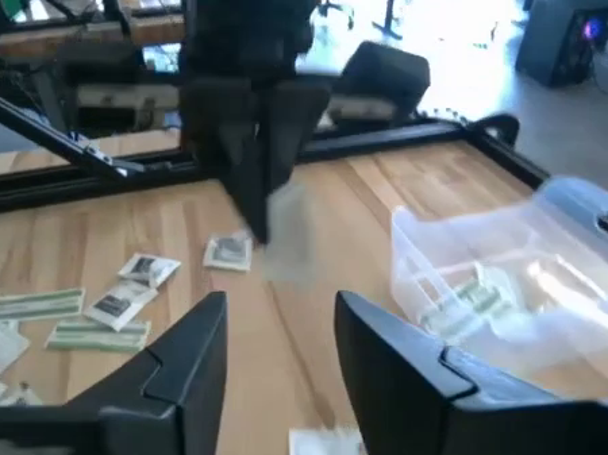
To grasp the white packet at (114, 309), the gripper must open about 5 cm.
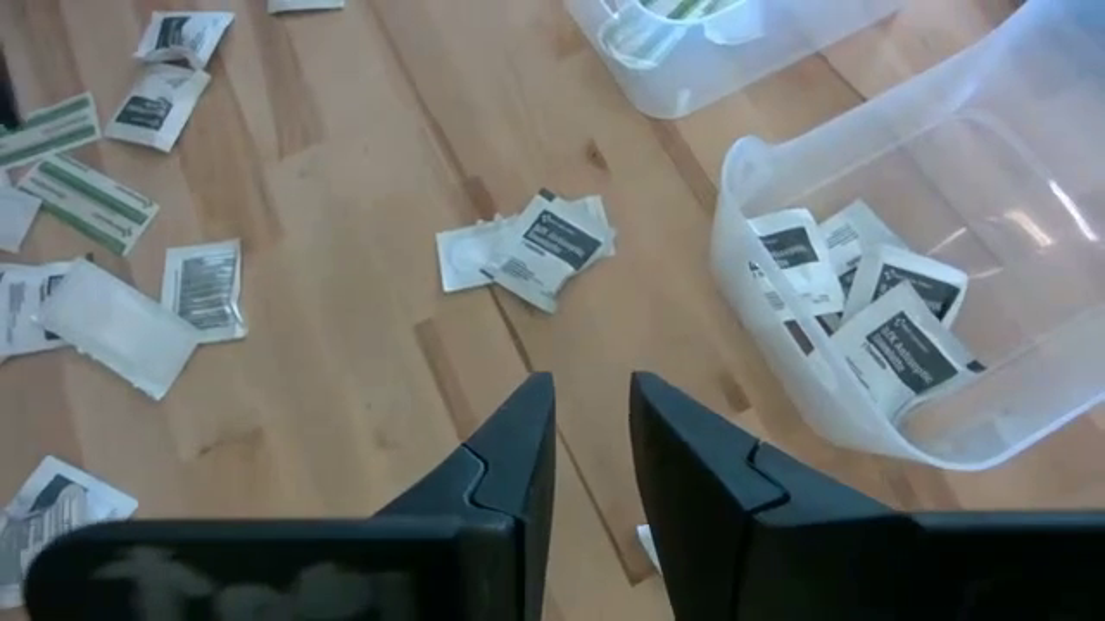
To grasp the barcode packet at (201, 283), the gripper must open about 4 cm.
